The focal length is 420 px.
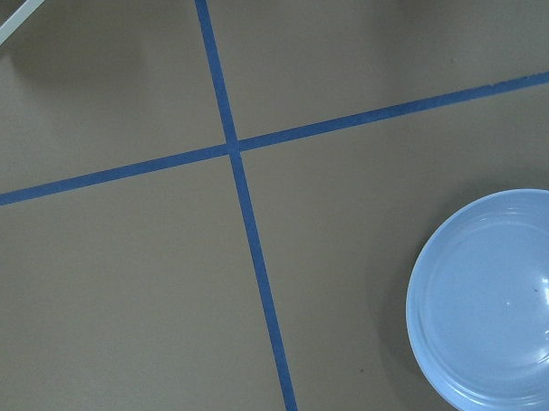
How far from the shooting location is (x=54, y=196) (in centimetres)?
37.2

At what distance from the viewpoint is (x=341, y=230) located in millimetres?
375

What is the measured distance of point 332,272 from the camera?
376 mm

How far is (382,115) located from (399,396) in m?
0.253

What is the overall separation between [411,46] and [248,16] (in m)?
0.146

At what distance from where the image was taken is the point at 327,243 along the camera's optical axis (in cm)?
37.5

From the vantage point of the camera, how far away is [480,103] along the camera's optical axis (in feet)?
1.230

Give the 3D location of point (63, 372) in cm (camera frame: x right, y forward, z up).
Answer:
(-18.9, 37.6, -15.0)

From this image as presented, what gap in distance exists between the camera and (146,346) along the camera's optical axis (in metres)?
0.376

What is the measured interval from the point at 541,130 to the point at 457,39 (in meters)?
0.110

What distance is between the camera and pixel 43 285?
0.374m

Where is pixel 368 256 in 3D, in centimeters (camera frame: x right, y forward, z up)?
(8.3, 37.6, -4.6)

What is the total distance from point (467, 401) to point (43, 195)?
0.414m

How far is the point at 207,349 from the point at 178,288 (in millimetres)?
61

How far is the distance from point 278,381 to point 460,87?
1.012ft

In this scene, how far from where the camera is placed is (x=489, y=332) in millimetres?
375

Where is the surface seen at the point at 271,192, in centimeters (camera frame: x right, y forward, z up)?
(-0.3, 37.4, 1.2)

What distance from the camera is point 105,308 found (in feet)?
1.230
